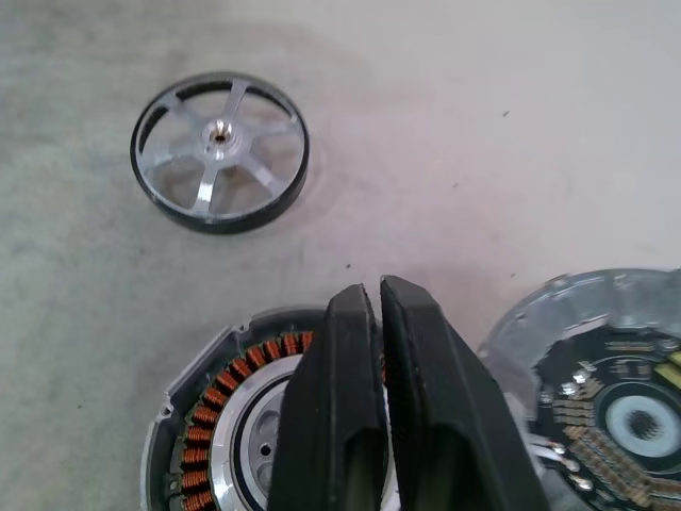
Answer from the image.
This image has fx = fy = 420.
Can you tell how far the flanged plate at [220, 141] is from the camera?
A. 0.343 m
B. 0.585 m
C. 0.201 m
C
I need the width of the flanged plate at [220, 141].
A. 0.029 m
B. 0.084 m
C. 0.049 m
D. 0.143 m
B
